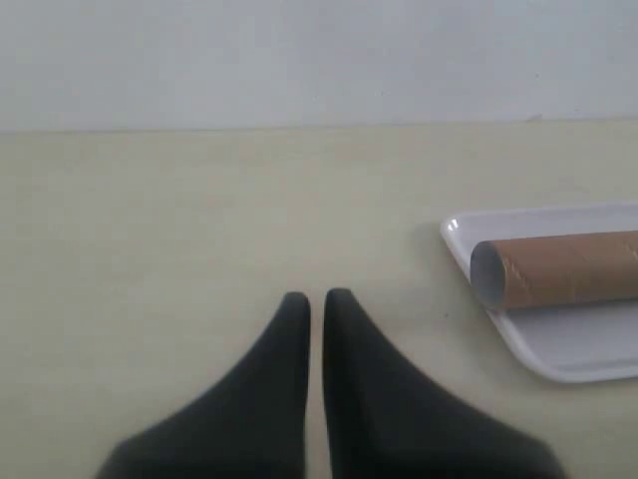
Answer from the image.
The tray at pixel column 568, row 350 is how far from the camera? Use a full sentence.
The picture puts the tray at pixel column 568, row 350 at a depth of 342 mm.
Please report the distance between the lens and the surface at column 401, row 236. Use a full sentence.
The estimated depth of the surface at column 401, row 236 from the camera is 462 mm.
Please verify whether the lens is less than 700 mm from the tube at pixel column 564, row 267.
yes
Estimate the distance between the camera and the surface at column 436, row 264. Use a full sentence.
The distance from the camera to the surface at column 436, row 264 is 424 mm.
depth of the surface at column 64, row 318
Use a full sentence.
The depth of the surface at column 64, row 318 is 376 mm.
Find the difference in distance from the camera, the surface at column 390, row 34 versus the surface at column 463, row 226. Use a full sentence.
From the viewpoint, the surface at column 390, row 34 is farther than the surface at column 463, row 226 by approximately 158 mm.
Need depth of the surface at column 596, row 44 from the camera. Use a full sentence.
From the viewpoint of this photo, the surface at column 596, row 44 is 644 mm away.
